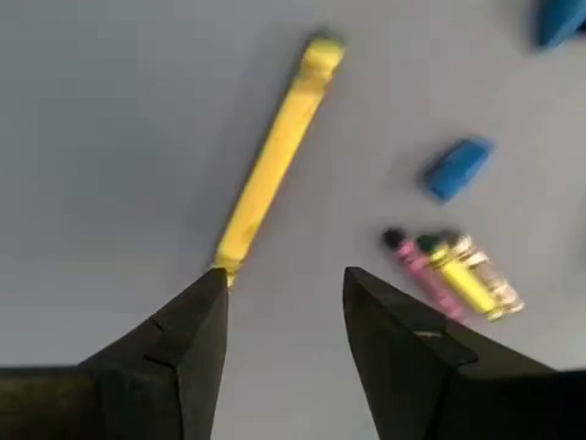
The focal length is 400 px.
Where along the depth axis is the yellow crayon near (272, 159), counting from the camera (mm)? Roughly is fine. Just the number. 109
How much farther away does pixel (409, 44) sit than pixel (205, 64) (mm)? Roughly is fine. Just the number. 21
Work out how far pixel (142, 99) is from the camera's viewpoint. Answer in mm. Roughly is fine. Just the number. 93
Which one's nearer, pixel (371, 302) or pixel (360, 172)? pixel (371, 302)
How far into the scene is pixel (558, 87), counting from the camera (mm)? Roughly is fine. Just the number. 149
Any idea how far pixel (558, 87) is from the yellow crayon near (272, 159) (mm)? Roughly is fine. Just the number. 111
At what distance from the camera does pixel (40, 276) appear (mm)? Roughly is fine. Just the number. 105
